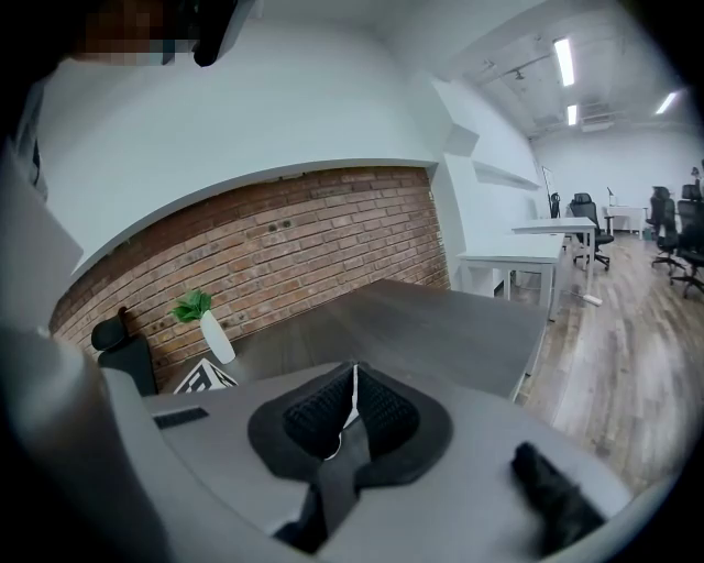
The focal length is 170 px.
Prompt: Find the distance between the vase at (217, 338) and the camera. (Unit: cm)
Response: 49cm

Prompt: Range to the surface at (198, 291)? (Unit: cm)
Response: 48cm

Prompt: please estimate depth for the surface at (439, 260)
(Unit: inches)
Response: 48in

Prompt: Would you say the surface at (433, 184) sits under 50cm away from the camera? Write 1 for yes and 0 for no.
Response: 0

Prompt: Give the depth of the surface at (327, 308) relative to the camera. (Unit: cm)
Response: 80cm

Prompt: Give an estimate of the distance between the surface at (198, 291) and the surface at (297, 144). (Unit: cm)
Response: 75cm

